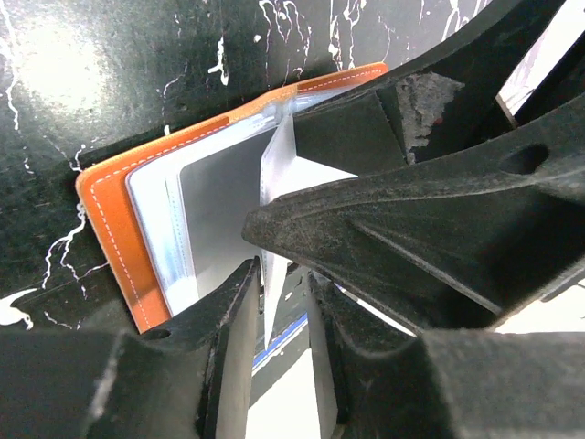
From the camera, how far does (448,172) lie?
0.283 feet

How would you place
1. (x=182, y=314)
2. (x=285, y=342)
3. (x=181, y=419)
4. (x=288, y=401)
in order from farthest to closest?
(x=288, y=401) > (x=285, y=342) > (x=182, y=314) > (x=181, y=419)

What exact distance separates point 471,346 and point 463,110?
134 mm

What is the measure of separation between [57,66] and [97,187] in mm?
34

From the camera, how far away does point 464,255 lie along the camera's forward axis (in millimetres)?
104

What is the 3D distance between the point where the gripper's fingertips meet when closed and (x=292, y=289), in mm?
115

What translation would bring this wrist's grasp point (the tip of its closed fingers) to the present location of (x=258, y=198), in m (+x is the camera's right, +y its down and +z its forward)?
(-0.011, -0.030, 0.021)

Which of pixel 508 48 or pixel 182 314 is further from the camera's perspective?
pixel 508 48

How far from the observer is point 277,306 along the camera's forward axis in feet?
0.838

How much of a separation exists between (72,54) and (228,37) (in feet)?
0.174

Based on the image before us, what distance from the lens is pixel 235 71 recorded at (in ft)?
0.445

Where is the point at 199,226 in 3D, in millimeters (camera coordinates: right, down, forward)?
(-36, 2, 149)

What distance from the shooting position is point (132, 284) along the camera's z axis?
5.44 inches

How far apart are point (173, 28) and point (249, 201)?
7.8cm

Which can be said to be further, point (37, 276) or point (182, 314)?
point (37, 276)

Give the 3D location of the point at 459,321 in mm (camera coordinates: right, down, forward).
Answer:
(54, 31, 112)

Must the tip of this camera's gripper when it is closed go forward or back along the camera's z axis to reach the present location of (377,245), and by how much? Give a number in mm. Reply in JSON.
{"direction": "back", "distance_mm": 40}

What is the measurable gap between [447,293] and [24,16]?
0.137 m

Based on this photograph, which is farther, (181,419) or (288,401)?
(288,401)

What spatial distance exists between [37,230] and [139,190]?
0.031 m

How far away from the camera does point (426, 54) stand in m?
0.140

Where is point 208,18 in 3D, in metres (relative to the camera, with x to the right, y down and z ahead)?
(-0.026, -0.068, 0.118)

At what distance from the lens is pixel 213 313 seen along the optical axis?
8.8cm

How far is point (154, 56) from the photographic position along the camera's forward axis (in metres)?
0.110

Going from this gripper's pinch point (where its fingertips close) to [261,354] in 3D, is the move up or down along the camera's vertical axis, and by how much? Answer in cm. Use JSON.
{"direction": "down", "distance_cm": 7.8}

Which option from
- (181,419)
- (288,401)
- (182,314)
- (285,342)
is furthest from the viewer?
(288,401)

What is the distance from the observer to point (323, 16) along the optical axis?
158 millimetres
